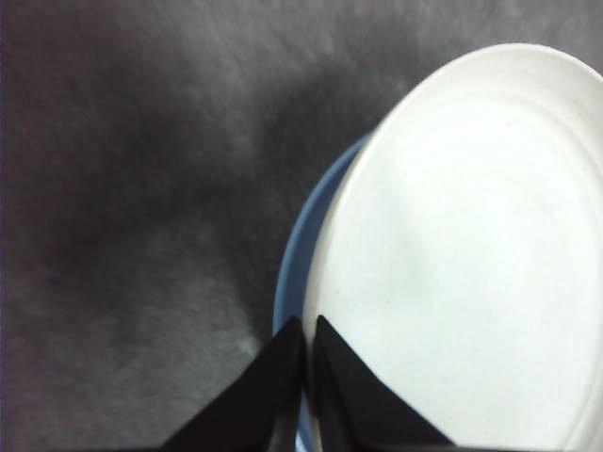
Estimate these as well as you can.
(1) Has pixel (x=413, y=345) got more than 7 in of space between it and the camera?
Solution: No.
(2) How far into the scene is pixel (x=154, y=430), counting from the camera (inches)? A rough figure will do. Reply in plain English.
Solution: About 6 in from the camera.
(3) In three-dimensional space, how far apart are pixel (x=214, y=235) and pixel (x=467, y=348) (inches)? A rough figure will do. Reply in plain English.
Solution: About 4 in.
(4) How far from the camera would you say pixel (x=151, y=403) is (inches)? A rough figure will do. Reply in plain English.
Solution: The depth is 6 in.
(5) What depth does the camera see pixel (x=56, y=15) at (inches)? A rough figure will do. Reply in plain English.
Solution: Close to 7 in.
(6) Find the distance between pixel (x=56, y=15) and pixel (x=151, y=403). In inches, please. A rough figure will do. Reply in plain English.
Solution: Looks like 6 in.
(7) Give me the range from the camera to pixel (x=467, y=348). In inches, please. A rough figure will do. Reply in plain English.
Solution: Approximately 6 in.
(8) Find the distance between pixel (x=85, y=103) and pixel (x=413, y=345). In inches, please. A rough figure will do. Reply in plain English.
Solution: Close to 6 in.
